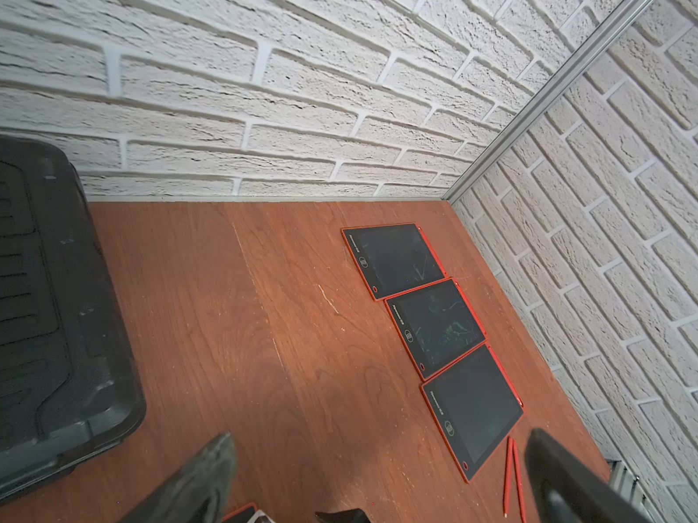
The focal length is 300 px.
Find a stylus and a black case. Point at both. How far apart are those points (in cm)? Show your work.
Stylus: at (520, 495), depth ~ 46.2 cm
Black case: at (56, 403), depth ~ 20.5 cm
Offset in the image plane ~ 50.4 cm
Depth offset = 46.2 - 20.5 = 25.7 cm
Straight-line distance = sqrt(offset in the image plane**2 + depth offset**2) = sqrt(50.4**2 + 25.7**2) = 56.6 cm
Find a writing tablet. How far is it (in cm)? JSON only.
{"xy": [470, 394], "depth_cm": 50.8}
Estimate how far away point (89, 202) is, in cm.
34.5
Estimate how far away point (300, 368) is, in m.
0.380
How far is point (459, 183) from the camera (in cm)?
80.2
